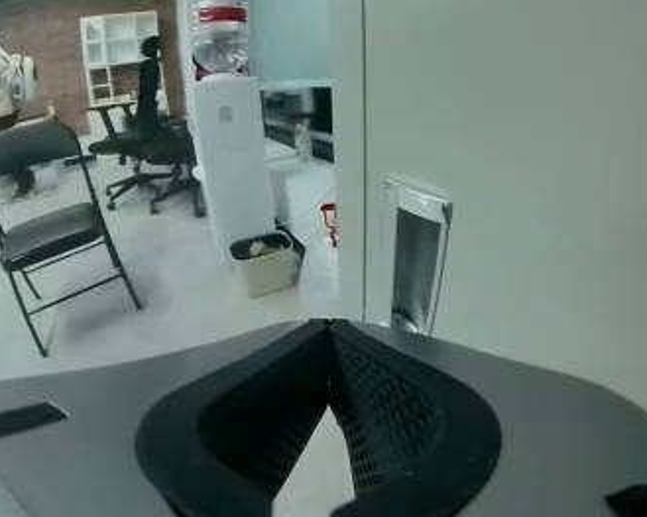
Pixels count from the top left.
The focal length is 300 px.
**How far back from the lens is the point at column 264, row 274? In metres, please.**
1.186

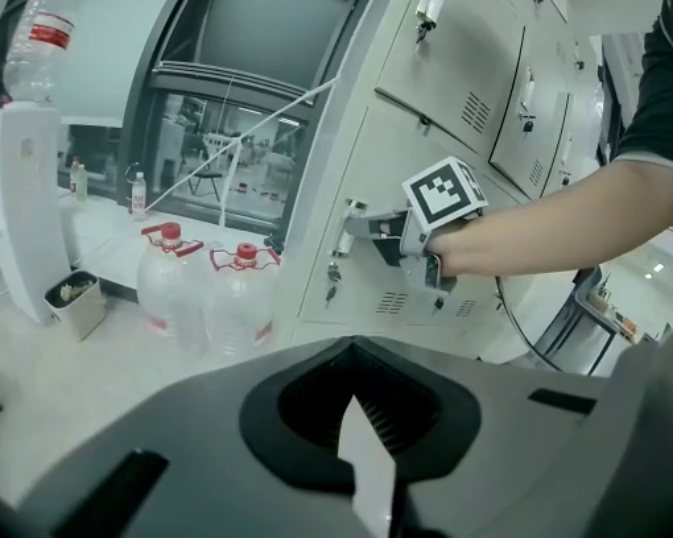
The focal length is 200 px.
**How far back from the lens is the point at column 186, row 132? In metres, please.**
0.736

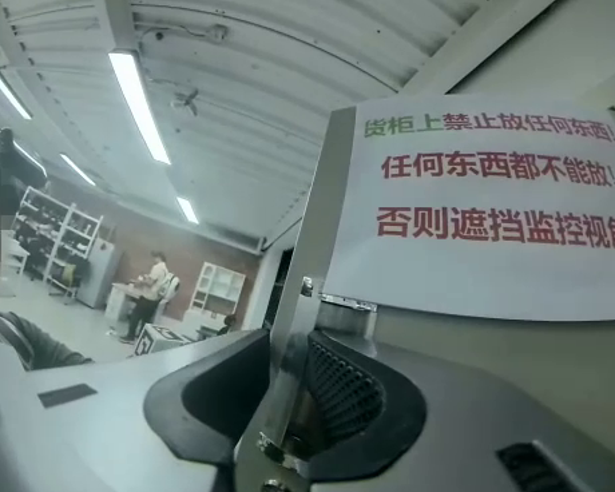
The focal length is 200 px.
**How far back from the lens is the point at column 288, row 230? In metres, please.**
3.143

